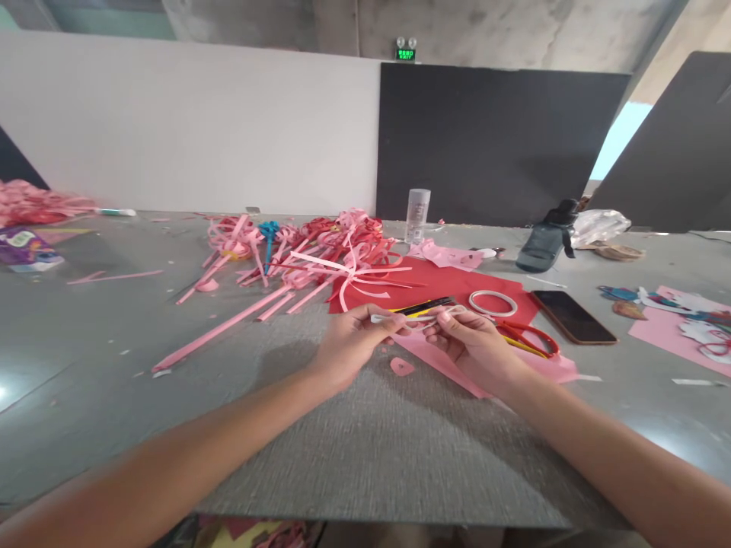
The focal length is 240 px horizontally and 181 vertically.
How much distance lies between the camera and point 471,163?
100.9cm

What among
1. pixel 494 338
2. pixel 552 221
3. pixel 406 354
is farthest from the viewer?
pixel 552 221

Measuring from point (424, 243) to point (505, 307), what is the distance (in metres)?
0.360

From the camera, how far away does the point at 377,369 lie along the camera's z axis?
1.103 ft

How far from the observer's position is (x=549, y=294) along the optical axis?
467mm

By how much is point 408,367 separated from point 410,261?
14.52 inches

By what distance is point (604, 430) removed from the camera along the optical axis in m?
0.188

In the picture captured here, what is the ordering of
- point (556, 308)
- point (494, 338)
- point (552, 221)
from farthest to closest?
1. point (552, 221)
2. point (556, 308)
3. point (494, 338)

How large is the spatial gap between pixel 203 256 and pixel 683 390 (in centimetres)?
99.3

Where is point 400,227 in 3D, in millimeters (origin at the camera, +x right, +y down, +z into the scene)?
(130, -223, 855)

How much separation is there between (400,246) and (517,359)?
54.7 centimetres

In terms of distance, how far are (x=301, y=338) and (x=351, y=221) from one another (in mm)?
462

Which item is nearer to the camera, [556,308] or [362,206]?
[556,308]

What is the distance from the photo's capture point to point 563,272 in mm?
559

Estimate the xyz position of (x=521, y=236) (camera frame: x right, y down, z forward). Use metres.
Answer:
(0.553, -0.179, 0.780)

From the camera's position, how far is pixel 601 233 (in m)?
0.650

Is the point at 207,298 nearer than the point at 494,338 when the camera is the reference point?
No

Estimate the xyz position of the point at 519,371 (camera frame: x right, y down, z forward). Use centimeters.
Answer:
(16.4, 13.7, 23.2)

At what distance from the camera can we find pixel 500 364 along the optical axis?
0.239m

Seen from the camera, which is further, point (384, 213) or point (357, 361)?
point (384, 213)

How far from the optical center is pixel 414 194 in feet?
2.058

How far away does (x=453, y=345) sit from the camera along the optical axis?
30.1 centimetres

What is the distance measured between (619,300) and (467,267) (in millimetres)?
339
